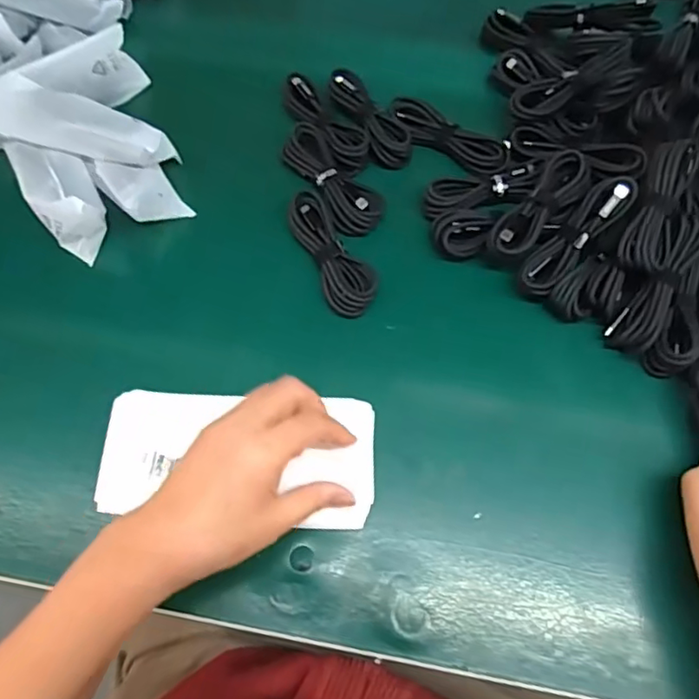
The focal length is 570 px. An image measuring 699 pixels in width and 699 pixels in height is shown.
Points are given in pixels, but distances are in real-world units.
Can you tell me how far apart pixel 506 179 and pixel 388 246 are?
0.110 metres

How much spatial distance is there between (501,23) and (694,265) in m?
0.285

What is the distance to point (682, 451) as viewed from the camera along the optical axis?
1.278ft

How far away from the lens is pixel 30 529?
377 millimetres

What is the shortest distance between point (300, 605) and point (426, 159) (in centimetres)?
36.3

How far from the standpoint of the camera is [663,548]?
1.226 ft

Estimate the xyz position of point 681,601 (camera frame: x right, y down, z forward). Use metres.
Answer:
(0.211, 0.160, 0.361)

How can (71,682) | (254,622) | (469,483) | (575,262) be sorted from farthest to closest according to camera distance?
(575,262) > (469,483) > (254,622) > (71,682)

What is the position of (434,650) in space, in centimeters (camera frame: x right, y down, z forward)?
(5.2, 18.4, 34.7)

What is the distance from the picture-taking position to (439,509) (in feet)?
1.239

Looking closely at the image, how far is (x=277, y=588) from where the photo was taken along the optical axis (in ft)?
1.177

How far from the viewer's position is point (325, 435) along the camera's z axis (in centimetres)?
34.3

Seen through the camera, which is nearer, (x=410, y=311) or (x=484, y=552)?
(x=484, y=552)

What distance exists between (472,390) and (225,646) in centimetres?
25.7

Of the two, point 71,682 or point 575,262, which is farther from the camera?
point 575,262

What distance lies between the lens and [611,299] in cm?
40.8

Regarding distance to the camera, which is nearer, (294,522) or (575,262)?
(294,522)

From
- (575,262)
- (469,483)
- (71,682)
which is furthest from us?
(575,262)

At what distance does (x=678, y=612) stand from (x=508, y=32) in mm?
491

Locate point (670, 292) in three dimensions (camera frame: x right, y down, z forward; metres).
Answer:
(0.228, -0.040, 0.403)

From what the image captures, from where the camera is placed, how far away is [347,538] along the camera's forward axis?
0.372 metres

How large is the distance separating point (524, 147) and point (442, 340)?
185 millimetres

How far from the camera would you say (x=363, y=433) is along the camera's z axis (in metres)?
0.388
